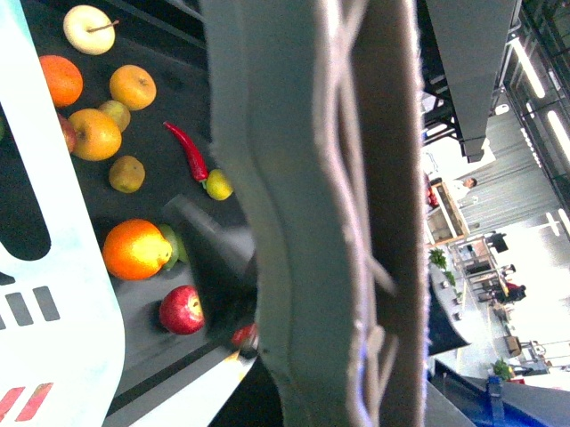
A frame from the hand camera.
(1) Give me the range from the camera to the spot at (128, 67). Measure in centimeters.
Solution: Close to 65.7 centimeters.
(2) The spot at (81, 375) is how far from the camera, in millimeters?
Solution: I'd say 212 millimeters.
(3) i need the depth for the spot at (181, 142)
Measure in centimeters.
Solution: 77.7 centimeters, roughly.
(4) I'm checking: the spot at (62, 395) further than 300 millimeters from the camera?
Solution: No
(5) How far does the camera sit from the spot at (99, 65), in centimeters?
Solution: I'd say 67.4 centimeters.
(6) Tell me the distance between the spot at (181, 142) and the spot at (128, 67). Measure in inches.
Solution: roughly 7.1 inches
